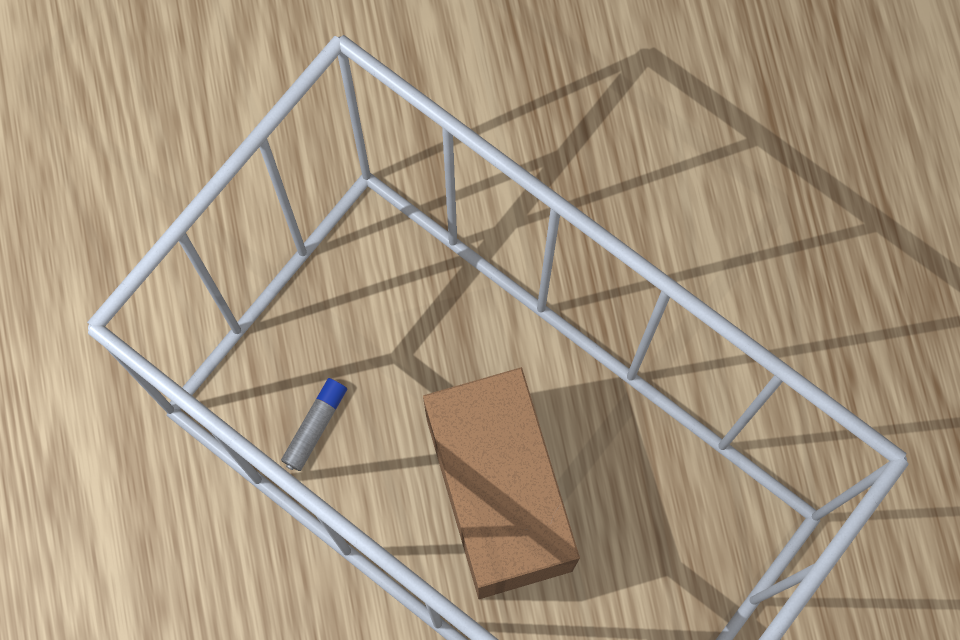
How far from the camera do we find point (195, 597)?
0.783m

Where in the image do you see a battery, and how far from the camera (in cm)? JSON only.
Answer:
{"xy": [314, 424], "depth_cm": 79.1}

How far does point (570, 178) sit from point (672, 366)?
0.339 ft

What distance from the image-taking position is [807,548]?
789 mm

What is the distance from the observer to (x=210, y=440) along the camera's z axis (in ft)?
2.602

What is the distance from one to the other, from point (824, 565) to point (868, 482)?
2.73 inches

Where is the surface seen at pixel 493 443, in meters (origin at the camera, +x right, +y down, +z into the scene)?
(0.006, 0.053, 0.736)

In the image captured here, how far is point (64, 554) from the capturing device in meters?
0.788

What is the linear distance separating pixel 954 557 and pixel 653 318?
0.210 metres

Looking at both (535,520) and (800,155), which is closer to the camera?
(535,520)

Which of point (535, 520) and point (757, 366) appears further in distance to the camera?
point (757, 366)

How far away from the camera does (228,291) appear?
81.7cm

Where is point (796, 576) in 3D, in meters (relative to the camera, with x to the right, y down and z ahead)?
(0.121, 0.098, 0.662)

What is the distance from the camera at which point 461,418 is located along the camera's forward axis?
0.738m

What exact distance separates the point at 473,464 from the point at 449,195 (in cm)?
11.5

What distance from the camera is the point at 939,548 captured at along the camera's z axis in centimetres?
78.9

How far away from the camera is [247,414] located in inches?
31.61

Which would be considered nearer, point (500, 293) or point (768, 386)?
point (768, 386)
